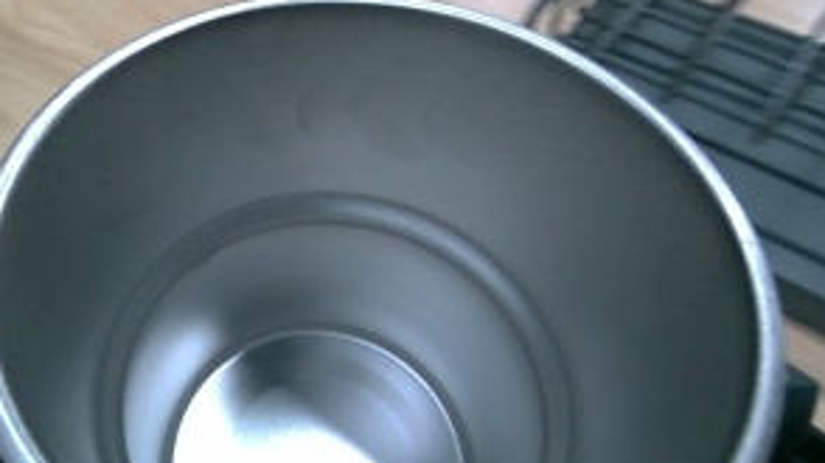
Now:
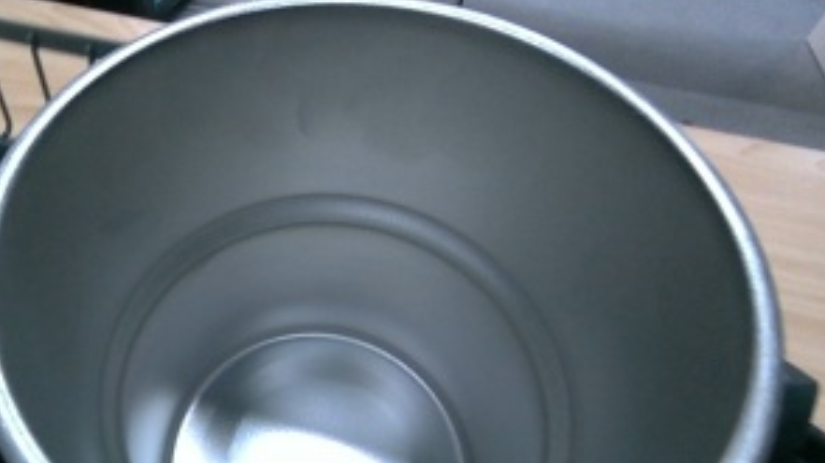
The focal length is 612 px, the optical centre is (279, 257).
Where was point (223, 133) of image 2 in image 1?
moved
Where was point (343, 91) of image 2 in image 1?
moved
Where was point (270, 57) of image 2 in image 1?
moved
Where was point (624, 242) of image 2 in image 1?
on the gripper
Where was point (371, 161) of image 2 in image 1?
moved
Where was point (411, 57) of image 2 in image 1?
moved
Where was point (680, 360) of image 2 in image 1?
on the gripper
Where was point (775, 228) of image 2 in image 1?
out of view
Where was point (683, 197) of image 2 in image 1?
on the gripper
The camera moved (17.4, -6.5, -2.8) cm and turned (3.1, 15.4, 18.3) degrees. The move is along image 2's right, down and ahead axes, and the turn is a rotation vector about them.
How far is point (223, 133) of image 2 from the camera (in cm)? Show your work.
Match in image 1: it moved, so can't triangulate
Estimated depth ~ 7.7 cm
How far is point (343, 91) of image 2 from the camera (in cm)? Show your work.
Match in image 1: it moved, so can't triangulate
Estimated depth ~ 7.7 cm
